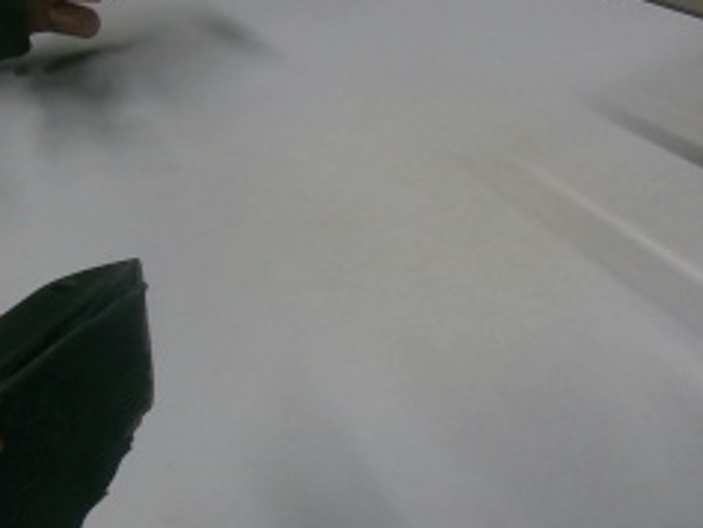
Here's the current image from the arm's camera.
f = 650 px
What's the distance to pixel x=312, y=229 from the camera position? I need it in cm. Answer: 24 centimetres
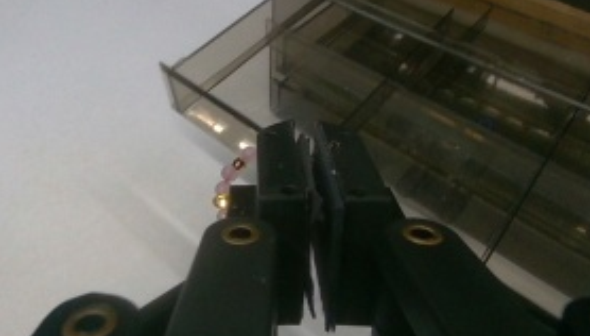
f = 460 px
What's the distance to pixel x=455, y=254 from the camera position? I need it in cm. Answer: 7 centimetres
